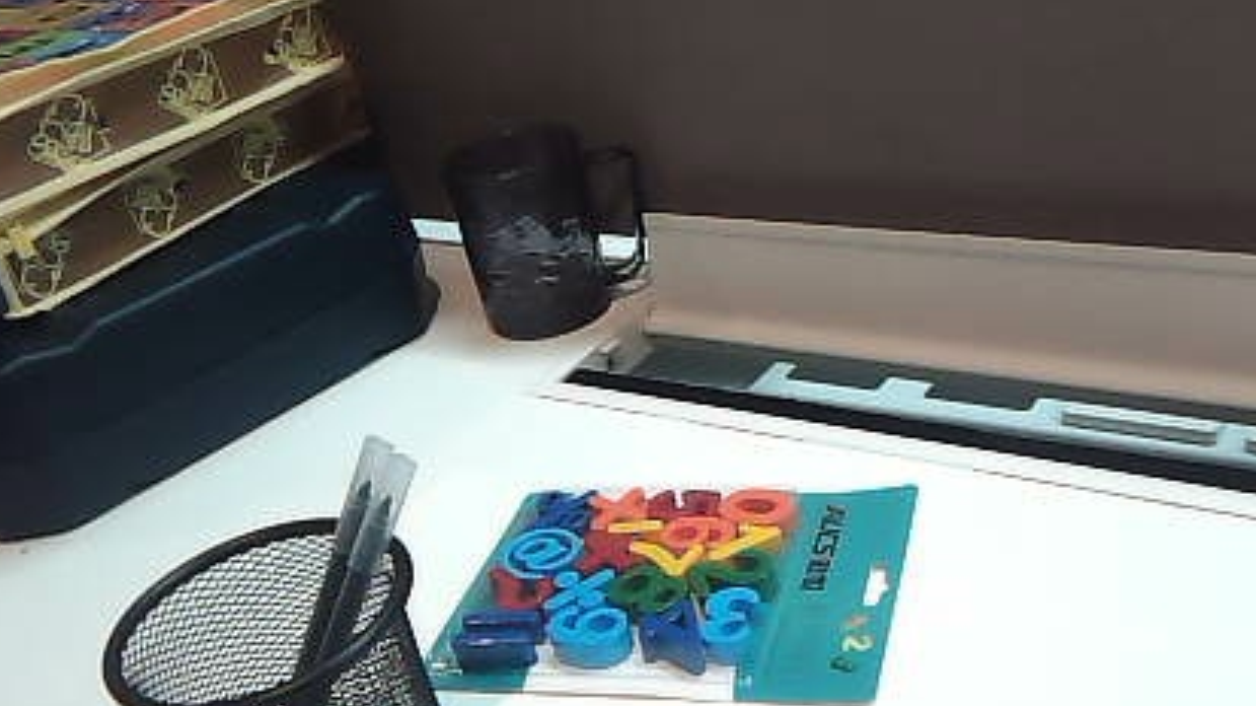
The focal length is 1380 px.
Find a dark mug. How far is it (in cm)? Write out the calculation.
Location: (536, 226)
Edge pixels: (526, 126), (585, 324)
Size in pixels = sqrt((585 - 526)^2 + (324 - 126)^2) = 207 px
Real size ≈ 11.5 cm
Depth = focal length * real size / size in pixels = 1380 * 11.5 / 207 = 76.7 cm
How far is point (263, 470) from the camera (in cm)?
69.7
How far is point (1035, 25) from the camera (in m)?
0.615
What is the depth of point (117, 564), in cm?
64.1
